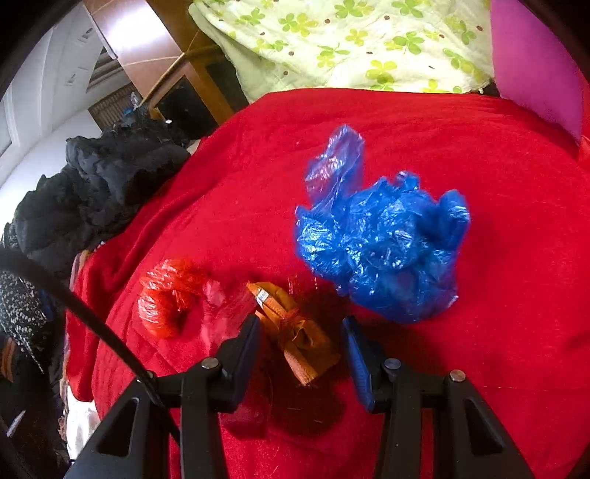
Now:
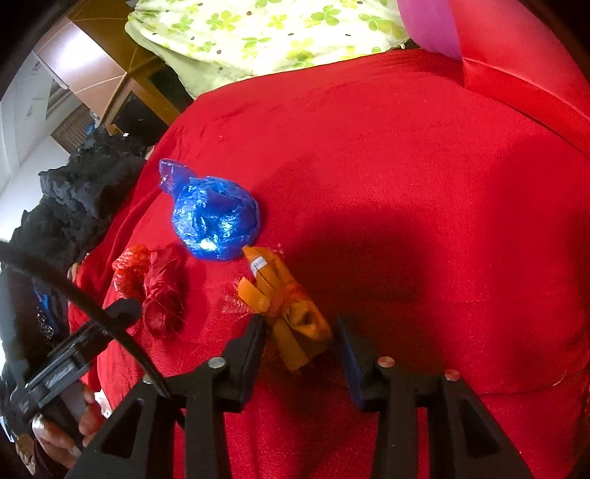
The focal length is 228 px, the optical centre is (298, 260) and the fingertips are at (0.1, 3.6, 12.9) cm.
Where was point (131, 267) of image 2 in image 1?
[171, 290]
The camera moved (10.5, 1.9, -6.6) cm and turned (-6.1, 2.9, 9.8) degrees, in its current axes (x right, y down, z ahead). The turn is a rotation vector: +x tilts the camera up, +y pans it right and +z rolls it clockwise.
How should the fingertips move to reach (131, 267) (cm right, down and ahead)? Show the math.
Match in image 1: (171, 290)
Lens distortion: too large to triangulate
Estimated depth ≈ 24.8 cm
Right of the camera ≈ -22.7 cm
Down from the camera ≈ 1.0 cm
Offset = (right, down, depth) − fingertips = (-22.7, 1.0, 24.8) − (0.1, 3.6, 12.9) = (-22.8, -2.6, 11.9) cm
Is that point where the fingertips would close? no
